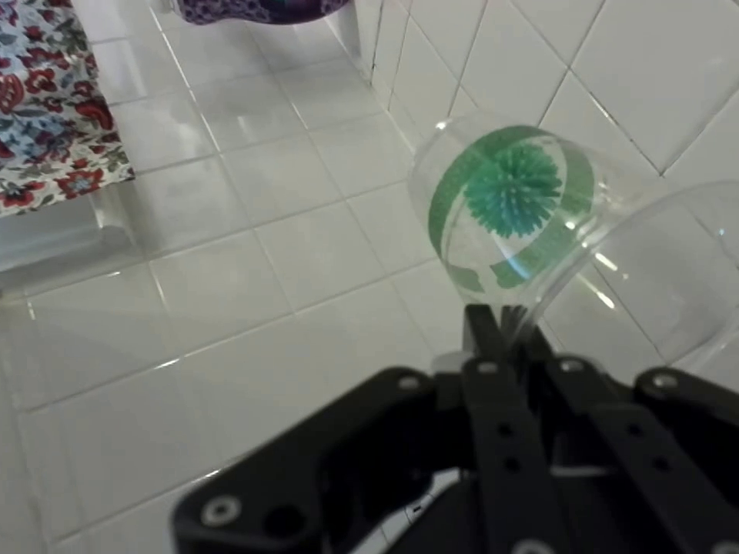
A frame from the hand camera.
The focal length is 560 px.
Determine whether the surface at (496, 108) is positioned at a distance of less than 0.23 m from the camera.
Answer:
No
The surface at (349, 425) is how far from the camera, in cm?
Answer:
Approx. 10.5 cm
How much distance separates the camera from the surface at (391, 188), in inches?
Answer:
Approx. 27.3 in
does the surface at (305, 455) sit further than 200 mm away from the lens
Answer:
No
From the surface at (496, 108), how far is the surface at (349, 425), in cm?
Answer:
Approx. 49.4 cm
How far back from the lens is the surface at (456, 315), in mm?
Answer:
Approx. 613 mm
